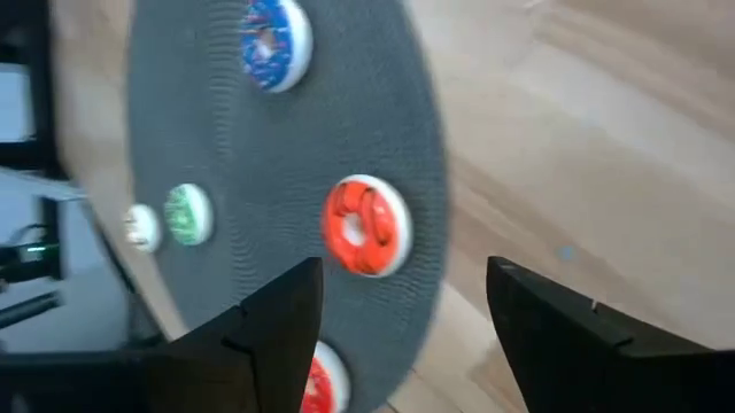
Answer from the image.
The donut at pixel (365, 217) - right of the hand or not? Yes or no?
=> no
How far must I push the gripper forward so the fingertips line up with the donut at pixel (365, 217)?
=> Estimated 6.5 cm.
